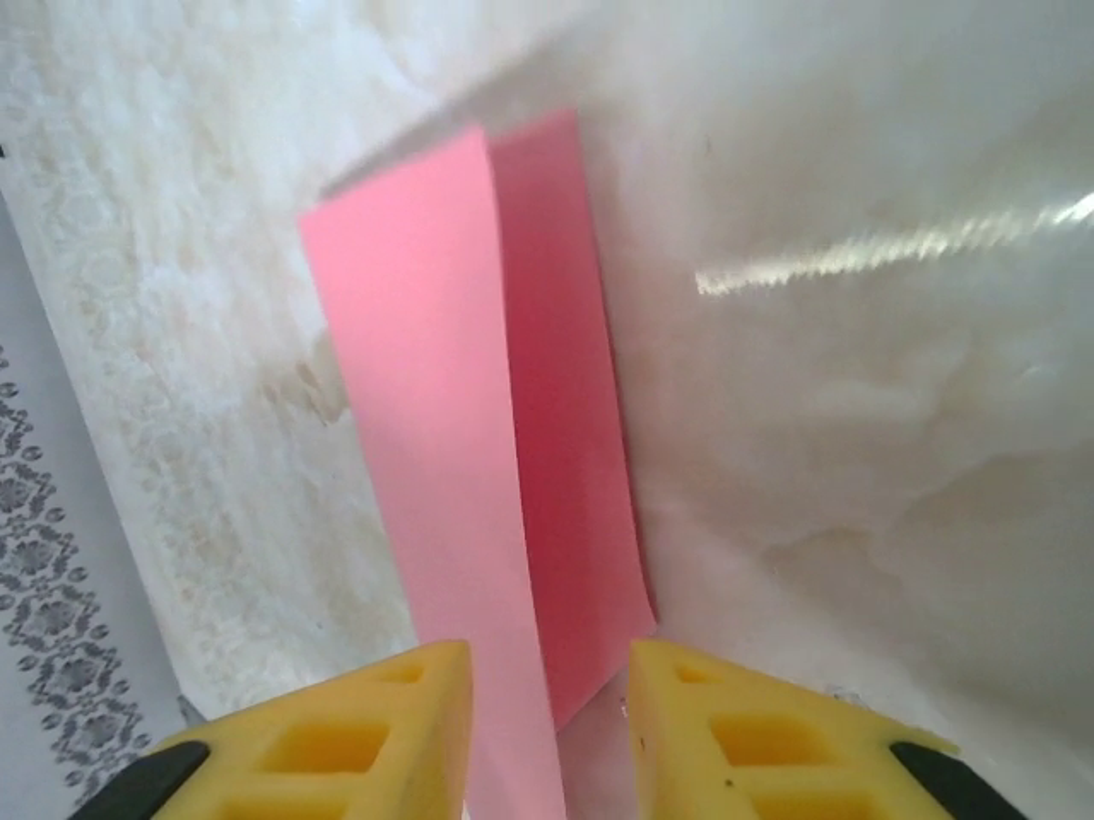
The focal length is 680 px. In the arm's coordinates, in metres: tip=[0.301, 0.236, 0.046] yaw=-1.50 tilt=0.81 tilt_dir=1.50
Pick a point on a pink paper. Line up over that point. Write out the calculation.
Pink paper: pixel (518, 436)
Going straight down, the gripper lands at: (704, 568)
Gap right in the picture ≈ -0.031 m
Gap up in the picture ≈ 0.020 m
Picture right, in the arm's axes = (cos(yaw), sin(yaw)) = (cos(-1.50), sin(-1.50)) = (0.071, -0.997)
Picture up, in the arm's axes = (-sin(yaw), cos(yaw)) = (0.997, 0.071)
Move = gap right × picture right + gap up × picture up = -0.031 × (0.071, -0.997) + 0.020 × (0.997, 0.071) = (0.018, 0.032) m
Target = tip + move = (0.301, 0.236) + (0.018, 0.032) = (0.319, 0.268) m
Length of the move = √(0.018² + 0.032²) = 0.037 m
Lined up before moving (within 0.02 m)? 0.037 ≥ 0.02, so no
